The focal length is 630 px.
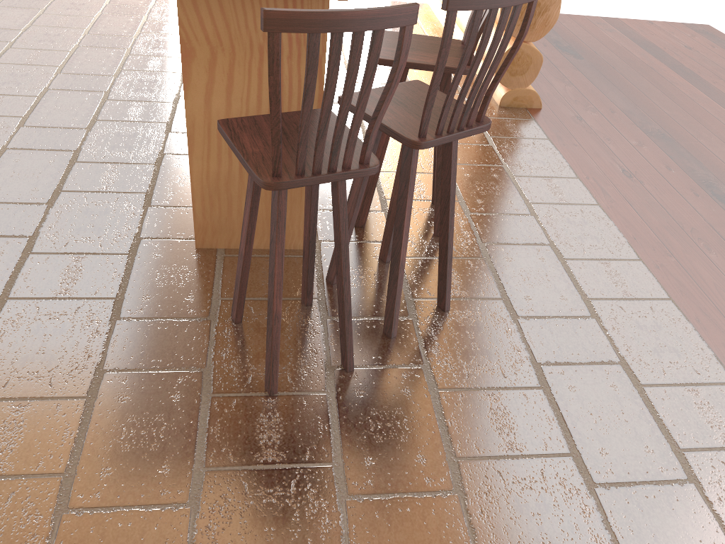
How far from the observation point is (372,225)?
10.3 ft

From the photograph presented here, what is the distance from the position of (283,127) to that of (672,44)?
5734 mm

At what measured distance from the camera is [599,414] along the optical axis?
7.57 ft

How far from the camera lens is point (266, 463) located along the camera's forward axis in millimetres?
2002

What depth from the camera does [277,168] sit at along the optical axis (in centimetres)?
172

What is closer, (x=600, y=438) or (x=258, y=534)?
(x=258, y=534)

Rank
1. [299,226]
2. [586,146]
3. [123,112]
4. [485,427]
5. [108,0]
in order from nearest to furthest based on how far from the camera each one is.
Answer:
[485,427] < [299,226] < [123,112] < [586,146] < [108,0]

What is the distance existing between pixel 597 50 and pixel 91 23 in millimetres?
4455

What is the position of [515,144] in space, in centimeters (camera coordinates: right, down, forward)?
(99, -82, 406)

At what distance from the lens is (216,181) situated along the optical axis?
266 centimetres

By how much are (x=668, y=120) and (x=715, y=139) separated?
36 centimetres

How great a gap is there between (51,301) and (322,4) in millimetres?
1550

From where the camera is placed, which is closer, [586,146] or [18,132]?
[18,132]

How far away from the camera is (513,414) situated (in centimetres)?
227

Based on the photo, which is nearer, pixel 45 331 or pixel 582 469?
pixel 582 469

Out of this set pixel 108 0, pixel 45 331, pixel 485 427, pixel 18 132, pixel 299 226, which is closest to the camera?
pixel 485 427

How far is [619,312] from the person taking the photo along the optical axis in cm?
279

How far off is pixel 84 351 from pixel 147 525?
771mm

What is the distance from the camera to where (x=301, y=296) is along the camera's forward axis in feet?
8.62

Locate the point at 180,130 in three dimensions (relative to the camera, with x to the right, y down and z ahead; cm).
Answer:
(-109, -84, 375)

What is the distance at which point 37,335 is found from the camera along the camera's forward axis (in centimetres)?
234

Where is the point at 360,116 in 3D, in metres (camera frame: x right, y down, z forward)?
(-0.01, -0.42, 1.70)

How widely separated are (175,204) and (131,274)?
0.57 meters
